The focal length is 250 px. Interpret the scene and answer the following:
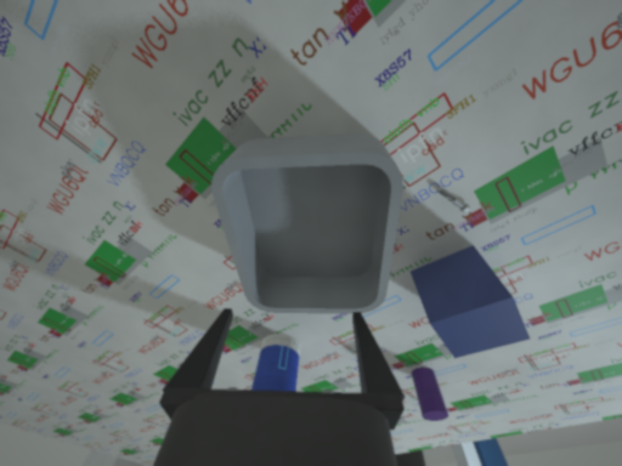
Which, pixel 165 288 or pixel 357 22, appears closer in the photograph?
pixel 357 22

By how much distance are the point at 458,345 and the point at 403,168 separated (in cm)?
15.3

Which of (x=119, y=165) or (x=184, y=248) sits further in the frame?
(x=184, y=248)

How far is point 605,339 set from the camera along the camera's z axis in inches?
11.12

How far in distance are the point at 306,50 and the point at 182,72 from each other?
7.9 cm

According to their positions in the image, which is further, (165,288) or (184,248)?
(165,288)

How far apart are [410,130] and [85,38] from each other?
209mm

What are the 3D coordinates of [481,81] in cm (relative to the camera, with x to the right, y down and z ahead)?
(10.3, -9.1, 15.1)

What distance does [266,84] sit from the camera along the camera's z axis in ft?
0.520

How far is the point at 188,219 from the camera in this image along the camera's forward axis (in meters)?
0.222

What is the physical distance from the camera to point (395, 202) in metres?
0.154

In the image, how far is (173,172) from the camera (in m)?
0.197

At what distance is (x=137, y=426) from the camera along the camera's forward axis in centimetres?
55.2

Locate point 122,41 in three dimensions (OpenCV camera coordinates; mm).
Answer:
(-113, -115, 150)

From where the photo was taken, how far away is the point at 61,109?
0.175 m

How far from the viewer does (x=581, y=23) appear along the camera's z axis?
133mm

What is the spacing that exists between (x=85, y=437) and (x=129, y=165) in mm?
822
